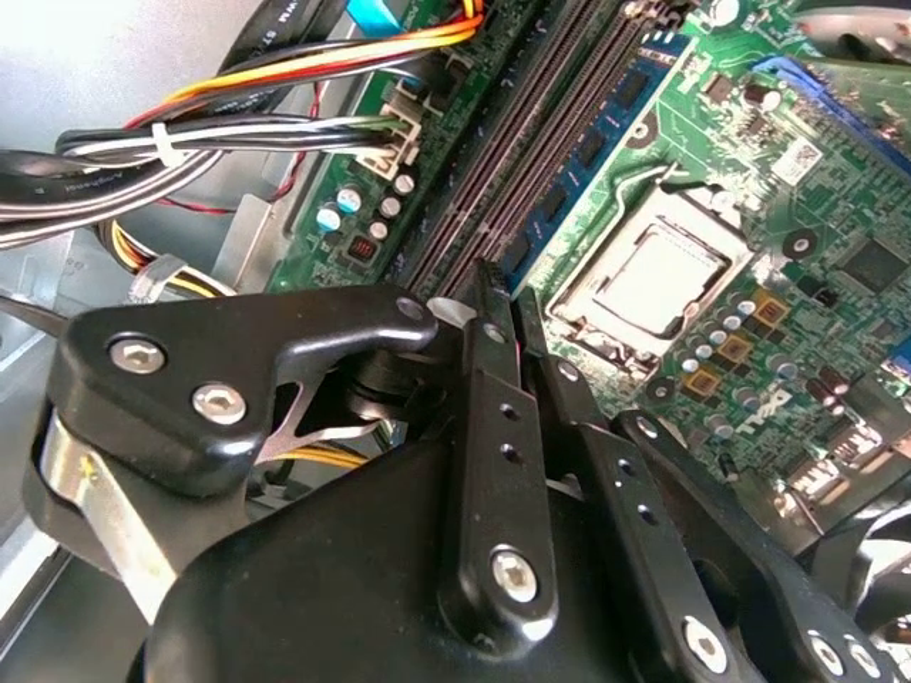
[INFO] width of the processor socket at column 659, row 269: 64 mm
